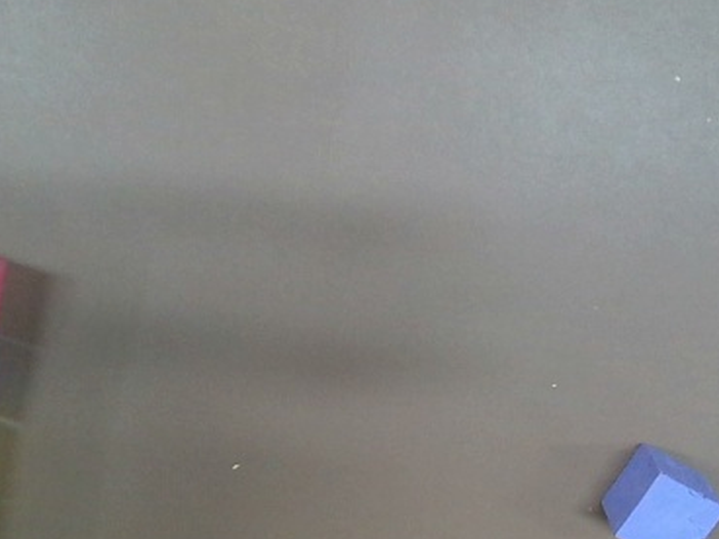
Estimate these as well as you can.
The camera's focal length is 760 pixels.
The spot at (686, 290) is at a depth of 0.528 meters.
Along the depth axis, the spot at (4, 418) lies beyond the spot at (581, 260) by 0.090 meters.
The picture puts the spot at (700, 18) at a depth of 0.500 meters.
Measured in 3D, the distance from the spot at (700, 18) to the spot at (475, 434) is 0.335 meters.
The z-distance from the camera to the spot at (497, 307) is 0.552 meters.
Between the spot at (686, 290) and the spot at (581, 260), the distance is 0.081 meters.
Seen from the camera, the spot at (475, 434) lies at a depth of 0.570 meters.
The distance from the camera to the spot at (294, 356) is 0.582 meters.
